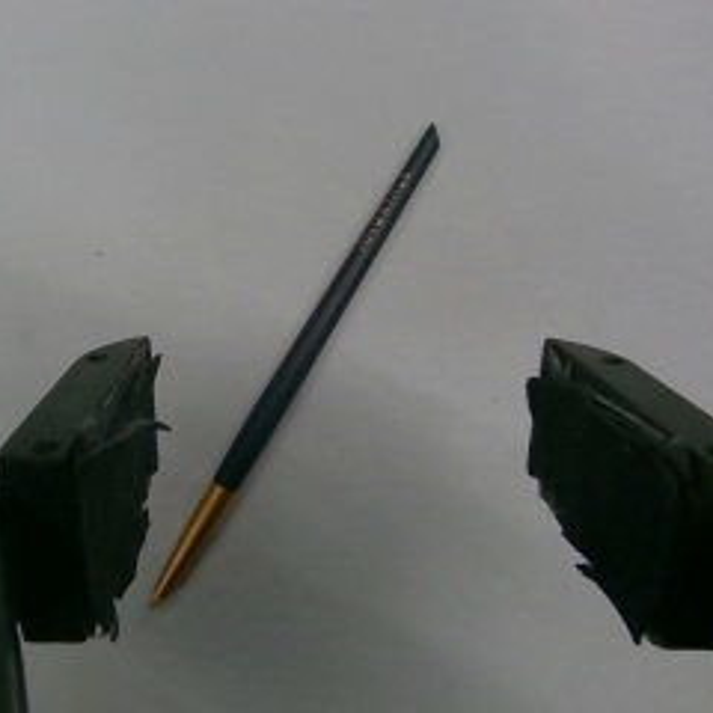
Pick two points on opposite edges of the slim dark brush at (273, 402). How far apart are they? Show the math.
True size ≈ 14.4 cm
Opposite edges: (152, 601), (437, 135)
Apparent size = √((437 - 152)² + (601 - 135)²) = 546 px
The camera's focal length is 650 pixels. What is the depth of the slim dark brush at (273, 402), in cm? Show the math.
Depth = focal length × true size / apparent size = 650 × 14.4 / 546 = 17.1 cm
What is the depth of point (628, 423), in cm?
7.9
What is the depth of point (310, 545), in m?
0.172
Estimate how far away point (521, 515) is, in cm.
16.9
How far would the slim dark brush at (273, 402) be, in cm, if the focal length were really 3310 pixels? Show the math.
Depth = focal length × true size / apparent size = 3310 × 14.4 / 546 = 87.3 cm
